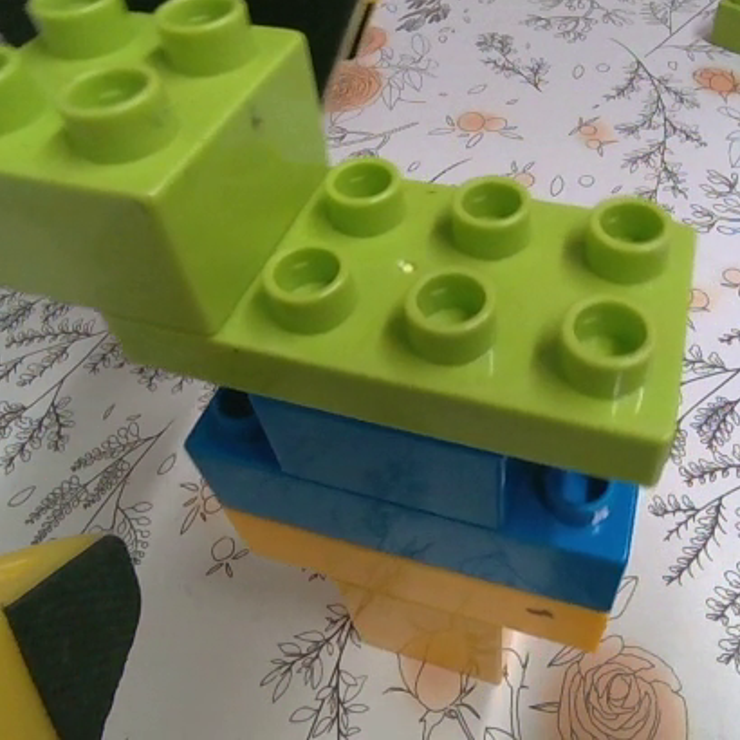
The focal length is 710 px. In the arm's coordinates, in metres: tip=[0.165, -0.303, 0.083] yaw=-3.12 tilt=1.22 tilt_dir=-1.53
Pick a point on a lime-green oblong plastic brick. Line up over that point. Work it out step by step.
Lime-green oblong plastic brick: pixel (473, 327)
Spot straight below the gripper: (474, 565)
Gap right in the image ~ 0.002 m
Gap up in the image ~ 0.002 m
Image right, in the arm's axes = (cos(yaw), sin(yaw)) = (cos(-3.12), sin(-3.12)) = (-1.000, -0.022)
Image up, in the arm's axes = (-sin(yaw), cos(yaw)) = (0.022, -1.000)
Move = gap right * image right + gap up * image up = 0.002 * (-1.000, -0.022) + 0.002 * (0.022, -1.000) = (-0.002, -0.002) m
New position = tip + move = (0.165, -0.303) + (-0.002, -0.002) = (0.163, -0.305) m
Length of the move = sqrt((-0.002)**2 + (-0.002)**2) = 0.003 m
Lined up before moving (within 0.02 m)? 0.003 < 0.02, so yes
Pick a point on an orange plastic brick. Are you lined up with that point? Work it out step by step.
Orange plastic brick: pixel (421, 587)
Spot straight below the gripper: (474, 565)
Gap right in the image ~ -0.009 m
Gap up in the image ~ 0.003 m
Image right, in the arm's axes = (cos(yaw), sin(yaw)) = (cos(-3.12), sin(-3.12)) = (-1.000, -0.022)
Image up, in the arm's axes = (-sin(yaw), cos(yaw)) = (0.022, -1.000)
Move = gap right * image right + gap up * image up = -0.009 * (-1.000, -0.022) + 0.003 * (0.022, -1.000) = (0.009, -0.003) m
New position = tip + move = (0.165, -0.303) + (0.009, -0.003) = (0.174, -0.306) m
Length of the move = sqrt(0.009**2 + (-0.003)**2) = 0.009 m
Lined up (within 0.02 m)? 0.009 < 0.02, so yes
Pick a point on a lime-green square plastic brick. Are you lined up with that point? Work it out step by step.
Lime-green square plastic brick: pixel (114, 145)
Spot straight below the gripper: (474, 565)
Gap right in the image ~ -0.027 m
Gap up in the image ~ 0.011 m
Image right, in the arm's axes = (cos(yaw), sin(yaw)) = (cos(-3.12), sin(-3.12)) = (-1.000, -0.022)
Image up, in the arm's axes = (-sin(yaw), cos(yaw)) = (0.022, -1.000)
Move = gap right * image right + gap up * image up = -0.027 * (-1.000, -0.022) + 0.011 * (0.022, -1.000) = (0.027, -0.010) m
New position = tip + move = (0.165, -0.303) + (0.027, -0.010) = (0.192, -0.313) m
Length of the move = sqrt(0.027**2 + (-0.010)**2) = 0.029 m
Lined up (within 0.02 m)? 0.029 >= 0.02, so no
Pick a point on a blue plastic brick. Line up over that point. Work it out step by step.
Blue plastic brick: pixel (421, 479)
Spot straight below the gripper: (474, 565)
Gap right in the image ~ -0.005 m
Gap up in the image ~ 0.001 m
Image right, in the arm's axes = (cos(yaw), sin(yaw)) = (cos(-3.12), sin(-3.12)) = (-1.000, -0.022)
Image up, in the arm's axes = (-sin(yaw), cos(yaw)) = (0.022, -1.000)
Move = gap right * image right + gap up * image up = -0.005 * (-1.000, -0.022) + 0.001 * (0.022, -1.000) = (0.005, -0.001) m
New position = tip + move = (0.165, -0.303) + (0.005, -0.001) = (0.170, -0.304) m
Length of the move = sqrt(0.005**2 + (-0.001)**2) = 0.005 m
Lined up before moving (within 0.02 m)? 0.005 < 0.02, so yes
